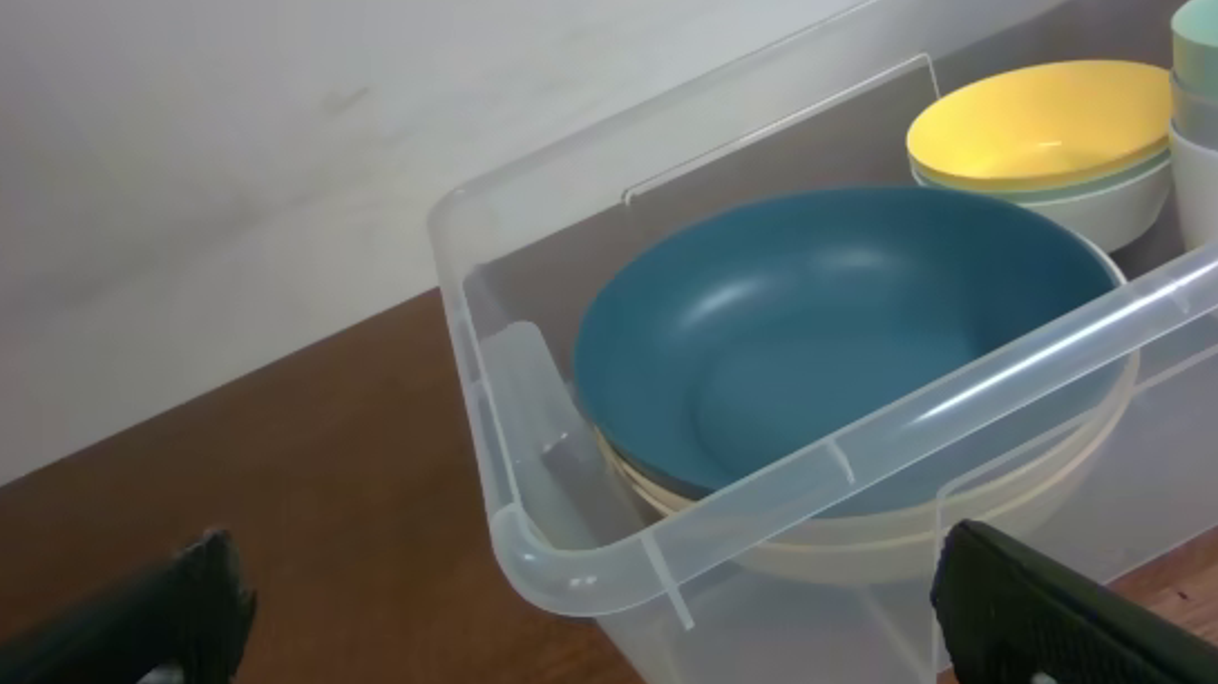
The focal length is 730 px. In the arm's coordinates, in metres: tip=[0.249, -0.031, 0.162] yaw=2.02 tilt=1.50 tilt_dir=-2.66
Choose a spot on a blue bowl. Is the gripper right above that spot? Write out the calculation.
Blue bowl: pixel (792, 314)
Spot straight below the gripper: below the picture
Error right in the picture ≈ 0.052 m
Error up in the picture ≈ 0.246 m
Picture right, in the arm's axes = (cos(yaw), sin(yaw)) = (cos(2.02), sin(2.02)) = (-0.434, 0.901)
Picture up, in the arm's axes = (-sin(yaw), cos(yaw)) = (-0.901, -0.434)
Move = error right · picture right + error up · picture up = 0.052 · (-0.434, 0.901) + 0.246 · (-0.901, -0.434) = (-0.244, -0.060) m
New position = tip + move = (0.249, -0.031) + (-0.244, -0.060) = (0.005, -0.091) m
Length of the move = √((-0.244)² + (-0.060)²) = 0.251 m
Lined up (within 0.02 m)? 0.251 ≥ 0.02, so no
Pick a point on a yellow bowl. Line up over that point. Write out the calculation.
Yellow bowl: pixel (1047, 126)
Spot straight below the gripper: below the picture
Error right in the picture ≈ 0.219 m
Error up in the picture ≈ 0.333 m
Picture right, in the arm's axes = (cos(yaw), sin(yaw)) = (cos(2.02), sin(2.02)) = (-0.434, 0.901)
Picture up, in the arm's axes = (-sin(yaw), cos(yaw)) = (-0.901, -0.434)
Move = error right · picture right + error up · picture up = 0.219 · (-0.434, 0.901) + 0.333 · (-0.901, -0.434) = (-0.395, 0.053) m
New position = tip + move = (0.249, -0.031) + (-0.395, 0.053) = (-0.146, 0.022) m
Length of the move = √((-0.395)² + 0.053²) = 0.399 m
Lined up before the move (within 0.02 m)? 0.399 ≥ 0.02, so no
